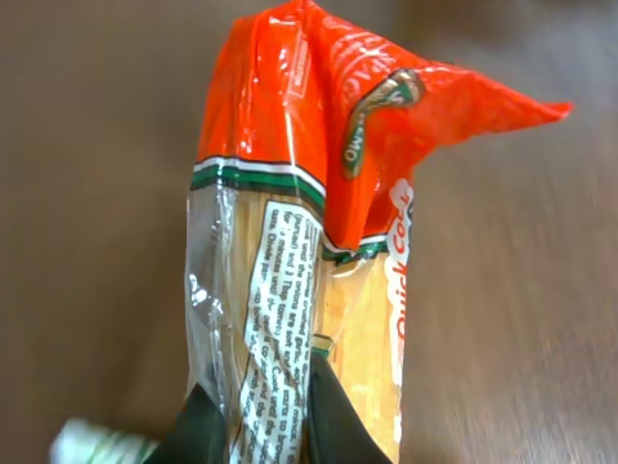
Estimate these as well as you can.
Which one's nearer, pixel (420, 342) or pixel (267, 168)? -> pixel (267, 168)
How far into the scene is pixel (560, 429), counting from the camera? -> 8 inches
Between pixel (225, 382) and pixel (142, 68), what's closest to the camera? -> pixel (225, 382)
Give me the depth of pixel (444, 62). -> 8 inches
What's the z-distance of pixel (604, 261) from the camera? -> 9 inches
